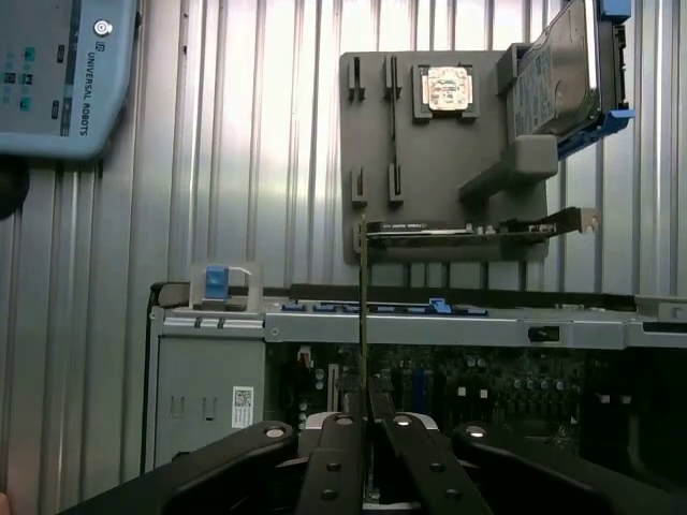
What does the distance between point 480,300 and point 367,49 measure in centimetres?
28.2

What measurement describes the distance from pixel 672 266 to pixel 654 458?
7.54 inches

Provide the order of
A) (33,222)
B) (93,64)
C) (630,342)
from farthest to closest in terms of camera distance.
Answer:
1. (33,222)
2. (93,64)
3. (630,342)

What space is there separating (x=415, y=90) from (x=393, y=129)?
4.3 centimetres

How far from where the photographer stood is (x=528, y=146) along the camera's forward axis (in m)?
0.289

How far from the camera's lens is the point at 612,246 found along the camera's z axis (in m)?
0.433

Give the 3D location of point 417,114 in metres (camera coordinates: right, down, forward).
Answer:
(0.074, -0.147, 0.417)

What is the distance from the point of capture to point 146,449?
0.842 ft

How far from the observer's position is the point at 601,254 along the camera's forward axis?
43.3 centimetres

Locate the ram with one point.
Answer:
(364, 310)

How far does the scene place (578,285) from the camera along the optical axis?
0.431 metres

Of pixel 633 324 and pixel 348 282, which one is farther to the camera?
pixel 348 282

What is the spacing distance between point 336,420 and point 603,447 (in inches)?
16.13

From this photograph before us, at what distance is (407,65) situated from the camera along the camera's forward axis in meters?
0.428

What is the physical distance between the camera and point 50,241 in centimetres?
42.3

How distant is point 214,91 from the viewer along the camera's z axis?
43.3 cm

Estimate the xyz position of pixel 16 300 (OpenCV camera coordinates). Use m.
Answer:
(-0.327, 0.038, 0.419)
